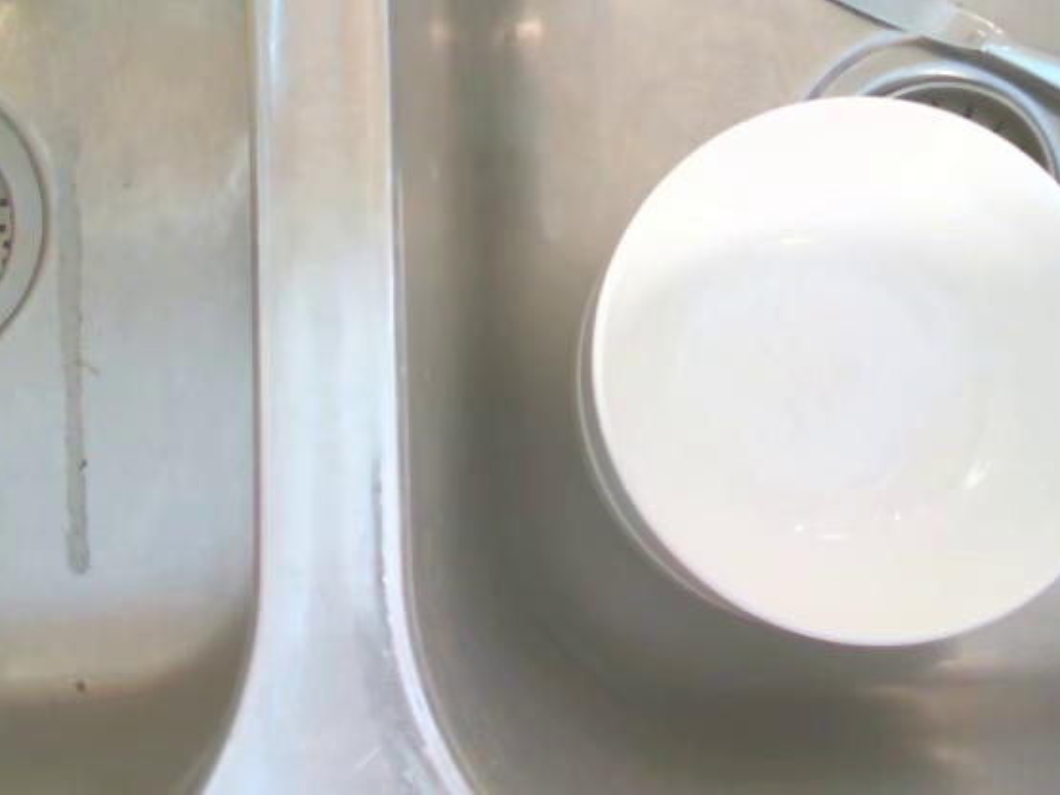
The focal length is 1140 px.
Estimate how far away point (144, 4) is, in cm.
42.6
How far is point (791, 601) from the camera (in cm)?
31.4
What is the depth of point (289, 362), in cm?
22.7
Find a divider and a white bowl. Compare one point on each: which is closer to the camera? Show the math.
Divider: at (323, 356), depth ≈ 22.7 cm
White bowl: at (848, 365), depth ≈ 34.1 cm
Depths: 22.7 < 34.1
Answer: divider
